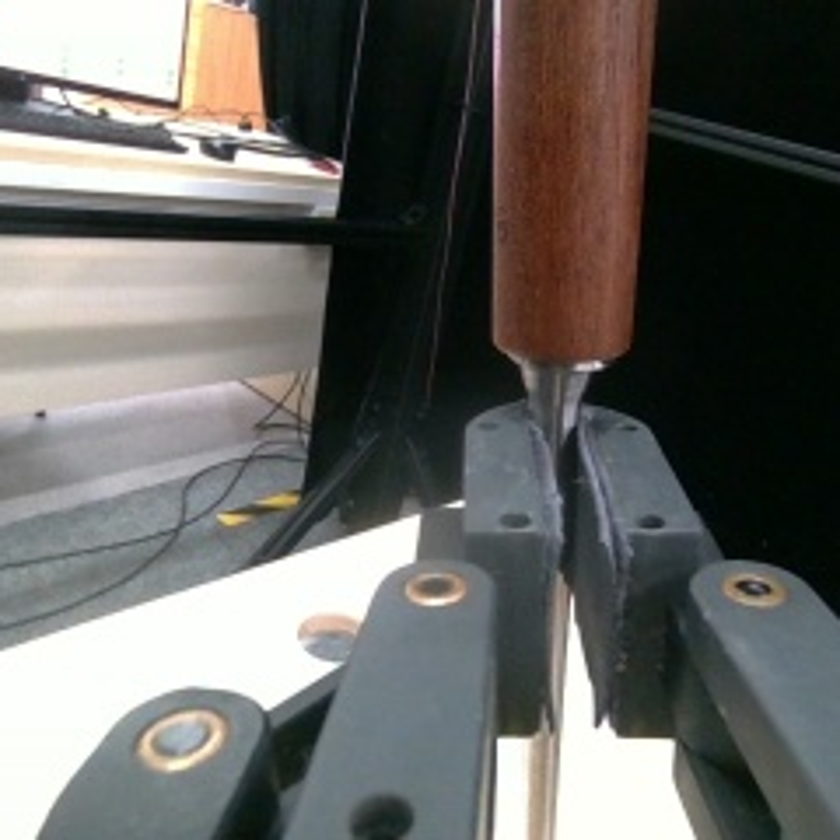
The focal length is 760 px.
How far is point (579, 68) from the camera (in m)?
0.083
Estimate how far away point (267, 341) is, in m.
1.789
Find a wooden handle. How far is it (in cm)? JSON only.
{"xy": [575, 43], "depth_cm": 8.3}
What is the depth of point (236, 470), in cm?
192.1
